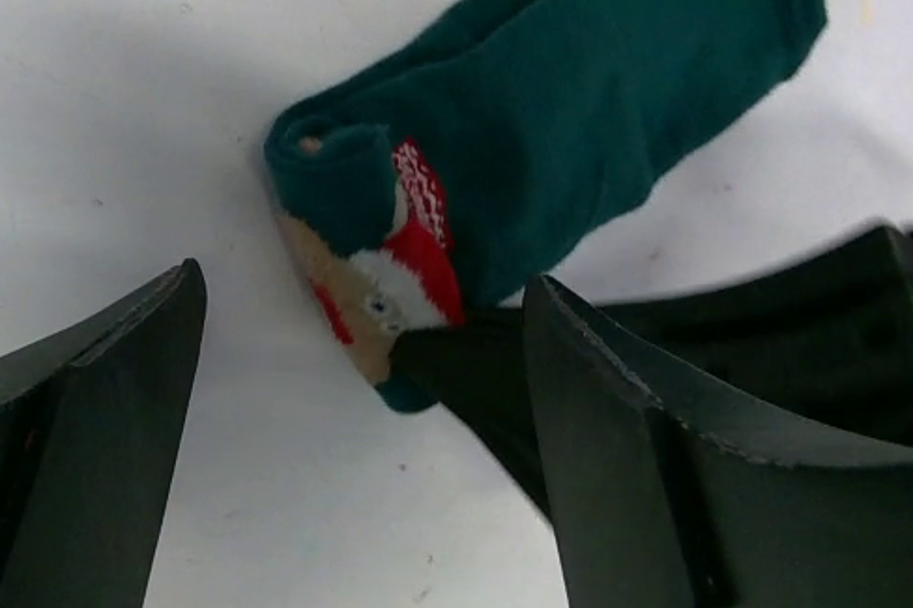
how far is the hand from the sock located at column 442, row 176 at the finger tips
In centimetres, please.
6.6 cm

